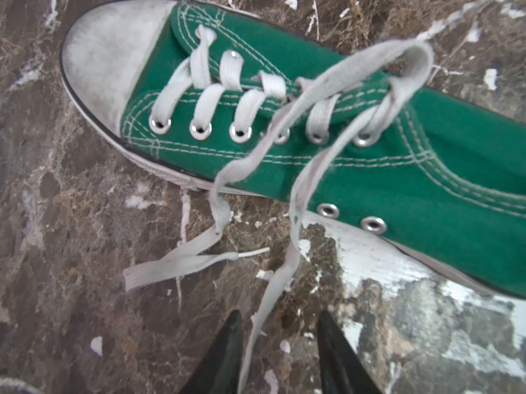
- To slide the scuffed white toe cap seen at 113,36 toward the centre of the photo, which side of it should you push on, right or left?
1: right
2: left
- 2
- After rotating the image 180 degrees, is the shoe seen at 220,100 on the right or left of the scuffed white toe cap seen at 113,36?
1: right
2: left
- 2
